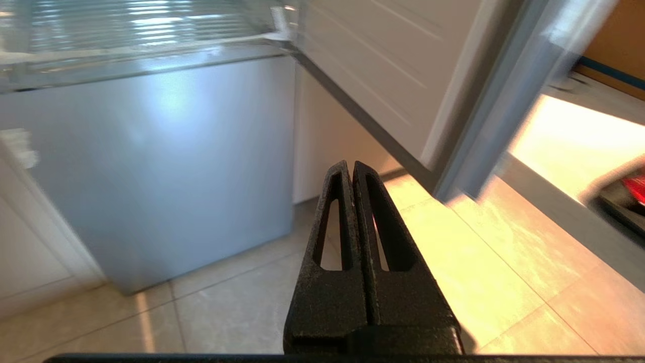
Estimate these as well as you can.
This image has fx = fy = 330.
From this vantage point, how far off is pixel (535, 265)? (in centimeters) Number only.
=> 134.5
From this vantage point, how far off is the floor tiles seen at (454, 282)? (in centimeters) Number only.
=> 125.3
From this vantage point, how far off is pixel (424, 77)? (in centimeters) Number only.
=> 38.2
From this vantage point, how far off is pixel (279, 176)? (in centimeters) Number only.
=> 104.2
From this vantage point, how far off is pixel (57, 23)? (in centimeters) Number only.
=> 55.5
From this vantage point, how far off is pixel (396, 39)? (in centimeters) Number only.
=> 40.6
